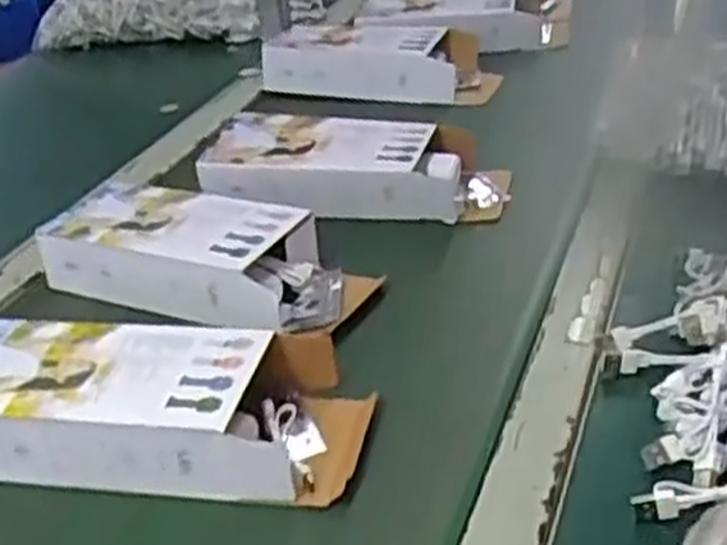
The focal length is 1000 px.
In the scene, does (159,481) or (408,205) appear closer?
(159,481)

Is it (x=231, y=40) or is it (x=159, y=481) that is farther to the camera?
(x=231, y=40)

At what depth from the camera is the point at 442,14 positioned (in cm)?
114.2

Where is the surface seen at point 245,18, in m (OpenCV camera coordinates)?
(-0.151, -0.324, 1.275)

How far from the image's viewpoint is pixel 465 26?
113.2 cm

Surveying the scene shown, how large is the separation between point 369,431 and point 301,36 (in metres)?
0.646

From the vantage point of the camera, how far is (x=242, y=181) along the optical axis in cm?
82.0

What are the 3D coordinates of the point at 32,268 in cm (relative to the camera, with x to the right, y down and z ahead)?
(-25.9, -0.4, 78.4)

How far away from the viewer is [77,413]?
0.549 meters

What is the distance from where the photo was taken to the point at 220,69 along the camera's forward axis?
1.238 m

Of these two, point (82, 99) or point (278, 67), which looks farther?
point (82, 99)

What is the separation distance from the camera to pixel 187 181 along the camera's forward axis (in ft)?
2.734

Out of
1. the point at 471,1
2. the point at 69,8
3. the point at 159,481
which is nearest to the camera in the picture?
the point at 159,481

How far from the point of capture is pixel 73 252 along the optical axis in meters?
0.736

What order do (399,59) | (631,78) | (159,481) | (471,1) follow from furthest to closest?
(471,1), (399,59), (631,78), (159,481)

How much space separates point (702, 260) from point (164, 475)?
0.388 metres

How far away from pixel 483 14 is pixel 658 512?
779 millimetres

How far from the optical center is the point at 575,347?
0.635m

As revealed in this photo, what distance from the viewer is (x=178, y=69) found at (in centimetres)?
129.0

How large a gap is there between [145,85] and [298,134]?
0.513 m

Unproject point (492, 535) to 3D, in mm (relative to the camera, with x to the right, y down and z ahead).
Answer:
(64, 131, 499)

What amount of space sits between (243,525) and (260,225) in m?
0.245

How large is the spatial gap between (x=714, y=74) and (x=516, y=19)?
1.316 feet
